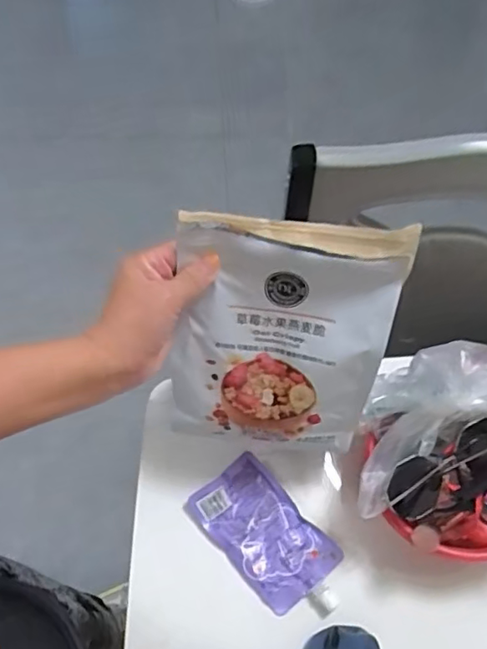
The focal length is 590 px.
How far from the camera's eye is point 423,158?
0.607 m

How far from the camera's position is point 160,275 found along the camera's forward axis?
434 millimetres

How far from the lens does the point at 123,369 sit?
409mm

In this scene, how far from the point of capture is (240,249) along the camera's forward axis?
44.5 cm

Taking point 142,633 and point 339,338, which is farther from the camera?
point 142,633

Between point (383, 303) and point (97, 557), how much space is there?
45.01 inches

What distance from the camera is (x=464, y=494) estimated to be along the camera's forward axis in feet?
1.570

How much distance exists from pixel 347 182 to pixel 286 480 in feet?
1.017

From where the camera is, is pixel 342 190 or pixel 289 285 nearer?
pixel 289 285

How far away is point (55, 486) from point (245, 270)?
1.051m

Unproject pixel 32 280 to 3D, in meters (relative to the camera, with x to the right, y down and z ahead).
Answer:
(-0.617, -0.122, 1.765)

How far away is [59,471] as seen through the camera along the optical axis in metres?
1.312

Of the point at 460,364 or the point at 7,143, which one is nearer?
the point at 460,364

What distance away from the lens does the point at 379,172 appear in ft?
2.014

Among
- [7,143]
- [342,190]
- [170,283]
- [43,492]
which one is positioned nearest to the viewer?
[170,283]

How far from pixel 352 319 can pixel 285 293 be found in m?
0.055

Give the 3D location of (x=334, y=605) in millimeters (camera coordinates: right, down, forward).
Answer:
(86, 265, 520)

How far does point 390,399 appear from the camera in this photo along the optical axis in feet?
1.724

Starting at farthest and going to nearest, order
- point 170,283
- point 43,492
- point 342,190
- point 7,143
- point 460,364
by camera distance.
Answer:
point 7,143
point 43,492
point 342,190
point 460,364
point 170,283

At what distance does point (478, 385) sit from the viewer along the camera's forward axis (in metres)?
0.503

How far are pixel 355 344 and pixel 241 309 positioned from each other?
93mm

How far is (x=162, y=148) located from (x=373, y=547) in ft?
4.937

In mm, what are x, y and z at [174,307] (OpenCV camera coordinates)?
(-49, -11, 423)
